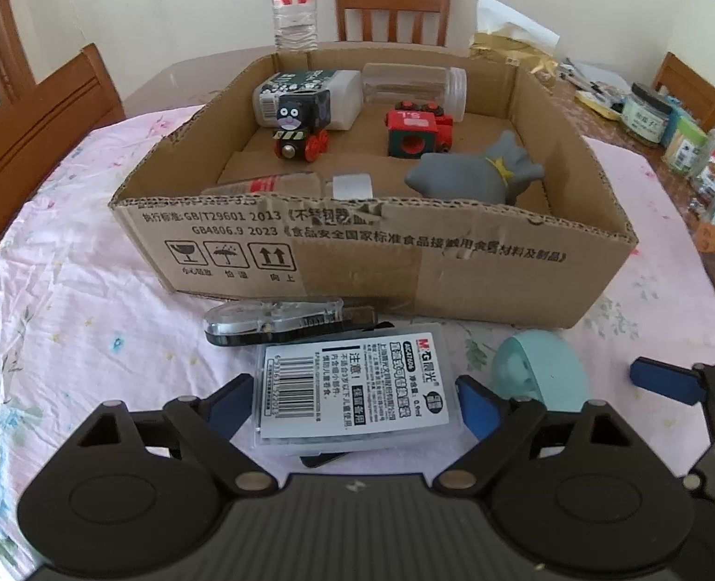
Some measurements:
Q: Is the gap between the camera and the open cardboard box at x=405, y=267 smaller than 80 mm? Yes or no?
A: no
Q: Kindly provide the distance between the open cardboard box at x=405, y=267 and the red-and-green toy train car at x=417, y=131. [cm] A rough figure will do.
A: That's roughly 13 cm.
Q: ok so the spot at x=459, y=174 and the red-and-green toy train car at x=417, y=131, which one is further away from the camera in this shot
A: The red-and-green toy train car at x=417, y=131.
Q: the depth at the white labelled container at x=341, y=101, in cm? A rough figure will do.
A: Looks like 24 cm.
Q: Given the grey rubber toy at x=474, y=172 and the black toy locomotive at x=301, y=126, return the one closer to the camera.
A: The grey rubber toy, it seems.
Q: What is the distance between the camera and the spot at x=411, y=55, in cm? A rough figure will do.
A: The camera is 27 cm from the spot at x=411, y=55.
